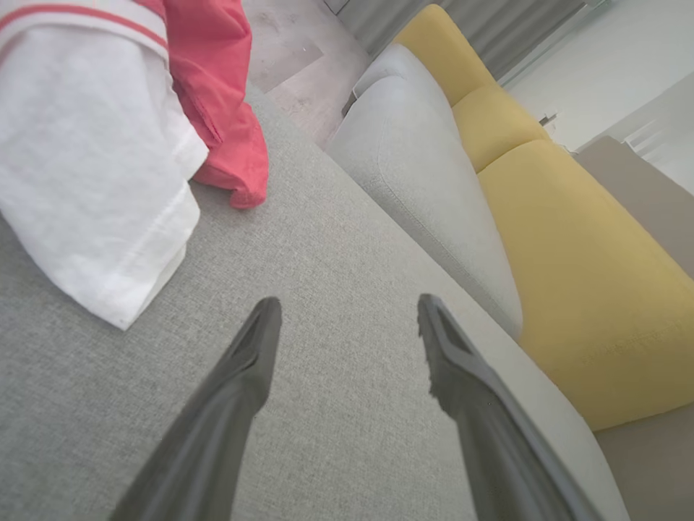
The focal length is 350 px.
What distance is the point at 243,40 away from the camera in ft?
0.741

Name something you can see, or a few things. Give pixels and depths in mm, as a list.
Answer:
- garment (79, 166): 135 mm

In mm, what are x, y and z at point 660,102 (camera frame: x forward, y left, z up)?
(1600, -1452, 735)

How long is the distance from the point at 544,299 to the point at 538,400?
51.3 centimetres

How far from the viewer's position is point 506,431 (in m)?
0.061

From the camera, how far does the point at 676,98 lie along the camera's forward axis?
1.580 m

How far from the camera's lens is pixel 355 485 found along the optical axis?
0.189 meters

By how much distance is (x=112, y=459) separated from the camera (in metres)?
0.126

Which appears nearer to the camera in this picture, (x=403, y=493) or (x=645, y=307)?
(x=403, y=493)

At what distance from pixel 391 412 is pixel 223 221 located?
16.9 centimetres

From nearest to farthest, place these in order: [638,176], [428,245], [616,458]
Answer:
[428,245]
[616,458]
[638,176]

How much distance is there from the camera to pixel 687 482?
69.9 centimetres

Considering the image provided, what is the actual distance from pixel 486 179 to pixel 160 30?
160.6cm

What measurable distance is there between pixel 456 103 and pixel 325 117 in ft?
4.854

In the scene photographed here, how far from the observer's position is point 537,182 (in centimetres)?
129.3

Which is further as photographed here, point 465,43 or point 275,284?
point 465,43

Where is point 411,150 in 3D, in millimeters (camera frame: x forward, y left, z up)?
(815, -147, 251)

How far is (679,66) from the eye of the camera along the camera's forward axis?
161.3 centimetres
